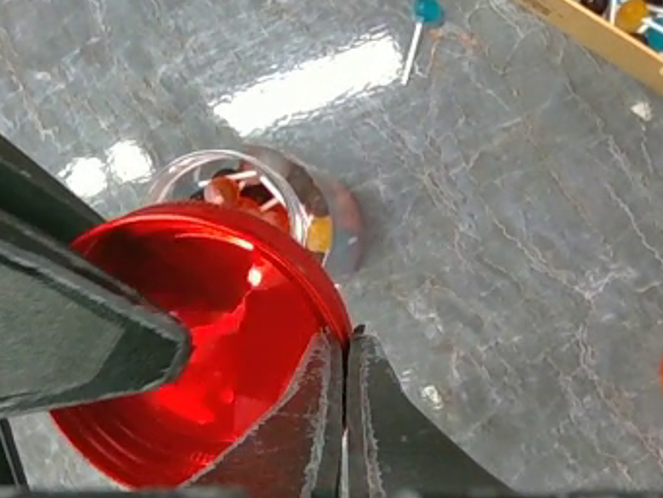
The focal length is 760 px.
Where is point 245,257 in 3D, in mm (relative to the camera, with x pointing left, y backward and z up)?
(16, -148, -2)

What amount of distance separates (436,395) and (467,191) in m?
0.11

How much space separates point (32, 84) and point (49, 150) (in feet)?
0.13

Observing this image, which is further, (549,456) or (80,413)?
(549,456)

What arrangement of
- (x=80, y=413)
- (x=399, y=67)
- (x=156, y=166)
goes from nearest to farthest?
(x=80, y=413), (x=399, y=67), (x=156, y=166)

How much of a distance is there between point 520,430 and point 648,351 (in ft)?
0.25

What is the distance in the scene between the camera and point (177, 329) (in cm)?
14.0

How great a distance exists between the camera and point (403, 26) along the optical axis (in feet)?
1.29

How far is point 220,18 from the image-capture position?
41.1 centimetres

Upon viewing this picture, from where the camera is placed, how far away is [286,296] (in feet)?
0.49

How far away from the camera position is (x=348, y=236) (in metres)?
0.36

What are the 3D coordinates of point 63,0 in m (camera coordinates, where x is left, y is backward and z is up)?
(0.150, -0.430, 0.139)

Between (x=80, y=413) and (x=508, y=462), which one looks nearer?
(x=80, y=413)

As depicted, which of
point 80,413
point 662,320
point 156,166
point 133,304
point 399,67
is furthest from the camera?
point 156,166

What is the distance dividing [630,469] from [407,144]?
0.20 metres

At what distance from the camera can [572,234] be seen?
37.6 centimetres

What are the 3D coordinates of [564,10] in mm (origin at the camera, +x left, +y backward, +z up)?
(-106, -342, 108)

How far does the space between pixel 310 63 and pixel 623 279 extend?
0.638 feet

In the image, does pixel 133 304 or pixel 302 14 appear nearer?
pixel 133 304

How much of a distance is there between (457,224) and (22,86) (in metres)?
0.26

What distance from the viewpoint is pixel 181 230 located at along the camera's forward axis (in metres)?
0.14

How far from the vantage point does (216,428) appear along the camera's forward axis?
16.1 cm

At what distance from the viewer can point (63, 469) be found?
432 millimetres
